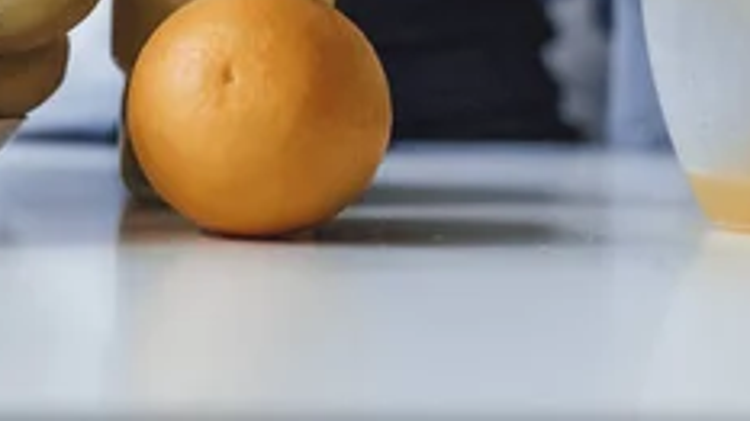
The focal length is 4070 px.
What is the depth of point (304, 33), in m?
1.28
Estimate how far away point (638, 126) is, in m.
1.92
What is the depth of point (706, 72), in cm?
132.6
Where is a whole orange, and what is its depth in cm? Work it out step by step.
Location: (259, 110)
Edge pixels: (127, 94), (391, 130)
Apparent span = √((391 - 127)² + (130 - 94)²) = 266 px
Real span ≈ 8.4 cm
Depth = focal length × real span / apparent span = 4070 × 8.4 / 266 = 128.5 cm
